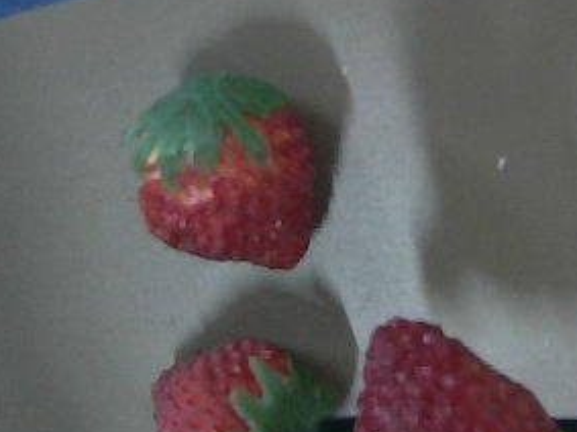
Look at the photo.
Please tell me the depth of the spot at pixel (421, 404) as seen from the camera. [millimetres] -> It's roughly 140 mm from the lens.
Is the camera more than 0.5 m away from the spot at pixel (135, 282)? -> no
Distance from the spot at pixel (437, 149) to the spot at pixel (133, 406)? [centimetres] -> It's about 9.0 cm.
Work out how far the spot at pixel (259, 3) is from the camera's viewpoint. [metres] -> Looks like 0.167 m.
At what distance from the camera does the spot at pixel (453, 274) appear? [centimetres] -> Looks like 17.5 cm.
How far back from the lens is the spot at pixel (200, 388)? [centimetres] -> Looks like 17.7 cm.
